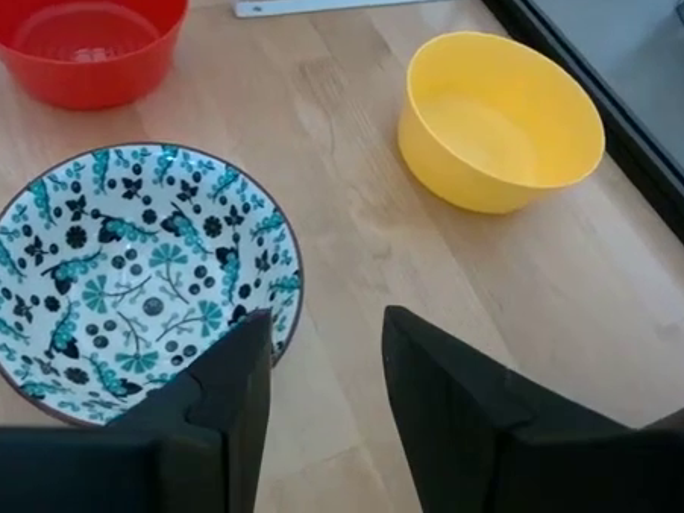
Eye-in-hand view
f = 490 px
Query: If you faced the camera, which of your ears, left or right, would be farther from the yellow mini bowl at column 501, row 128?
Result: Right.
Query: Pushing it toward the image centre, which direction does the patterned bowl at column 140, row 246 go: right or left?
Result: Right.
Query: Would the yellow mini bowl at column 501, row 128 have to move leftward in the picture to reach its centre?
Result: Yes.
